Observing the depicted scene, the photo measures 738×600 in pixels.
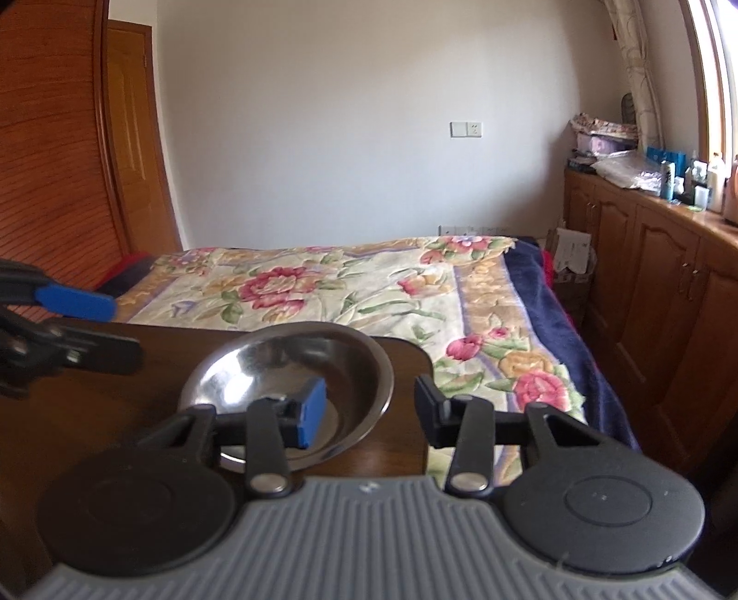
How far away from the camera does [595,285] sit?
4.592 ft

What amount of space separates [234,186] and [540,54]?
2.02m

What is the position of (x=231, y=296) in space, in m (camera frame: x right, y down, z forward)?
(-0.436, -0.024, 1.006)

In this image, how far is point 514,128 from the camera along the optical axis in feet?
5.19

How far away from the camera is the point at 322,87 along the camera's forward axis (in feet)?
5.33

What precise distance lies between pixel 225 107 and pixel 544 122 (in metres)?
1.90

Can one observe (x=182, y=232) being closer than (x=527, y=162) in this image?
No

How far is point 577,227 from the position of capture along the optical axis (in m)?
1.58

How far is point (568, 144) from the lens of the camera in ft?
5.10

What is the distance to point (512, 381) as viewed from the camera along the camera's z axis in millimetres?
583

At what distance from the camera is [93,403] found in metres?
0.23

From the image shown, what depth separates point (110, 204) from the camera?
1019 mm

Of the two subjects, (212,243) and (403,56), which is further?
(212,243)

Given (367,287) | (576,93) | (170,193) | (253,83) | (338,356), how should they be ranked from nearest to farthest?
(338,356) < (367,287) < (576,93) < (253,83) < (170,193)

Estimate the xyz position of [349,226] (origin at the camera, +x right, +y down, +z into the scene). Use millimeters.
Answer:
(-129, -462, 2004)

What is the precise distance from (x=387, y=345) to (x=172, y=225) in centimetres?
232.9

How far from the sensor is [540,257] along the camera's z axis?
1036 millimetres

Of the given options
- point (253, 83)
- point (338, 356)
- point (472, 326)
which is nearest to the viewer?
point (338, 356)

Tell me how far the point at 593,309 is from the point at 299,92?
1.96 metres

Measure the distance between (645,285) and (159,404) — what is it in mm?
1401

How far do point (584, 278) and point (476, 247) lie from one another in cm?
77.3

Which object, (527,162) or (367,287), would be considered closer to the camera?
(367,287)

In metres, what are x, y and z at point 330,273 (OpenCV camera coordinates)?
(-0.131, -0.098, 1.100)
